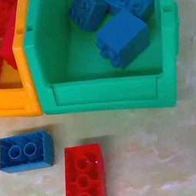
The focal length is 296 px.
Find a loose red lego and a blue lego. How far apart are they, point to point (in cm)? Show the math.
Loose red lego: at (85, 181), depth ≈ 25.9 cm
Blue lego: at (26, 151), depth ≈ 28.3 cm
Offset across the image ≈ 6.2 cm
Depth offset = 28.3 - 25.9 = 2.4 cm
Distance = √(offset across the image² + depth offset²) = √(6.2² + 2.4²) = 6.6 cm
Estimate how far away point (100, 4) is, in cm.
29.3
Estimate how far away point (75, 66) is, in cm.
31.3
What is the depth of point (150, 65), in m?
0.292
